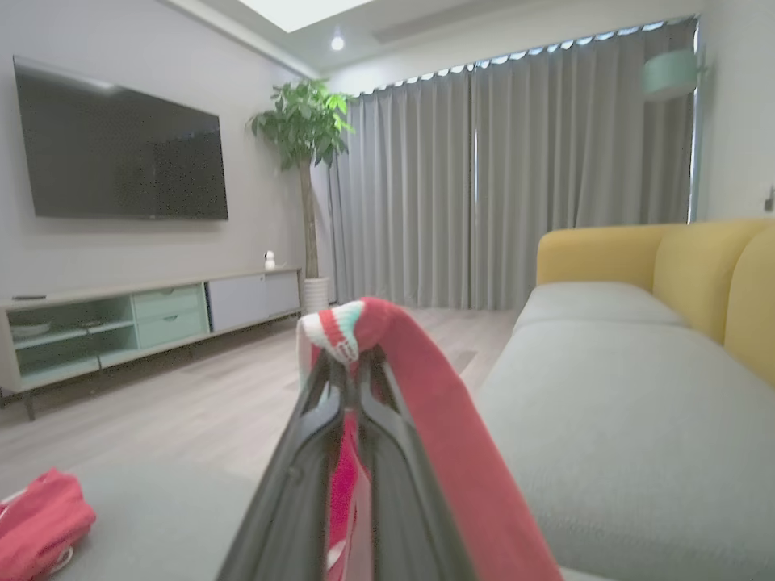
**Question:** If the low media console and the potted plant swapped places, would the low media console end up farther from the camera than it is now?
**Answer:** yes

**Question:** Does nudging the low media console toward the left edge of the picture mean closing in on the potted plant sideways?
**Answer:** no

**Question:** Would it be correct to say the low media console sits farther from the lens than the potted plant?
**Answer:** no

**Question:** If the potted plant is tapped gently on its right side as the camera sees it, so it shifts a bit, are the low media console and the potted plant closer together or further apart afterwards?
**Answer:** closer together

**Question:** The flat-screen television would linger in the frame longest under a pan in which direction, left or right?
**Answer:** left

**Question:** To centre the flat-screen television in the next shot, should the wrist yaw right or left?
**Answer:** left

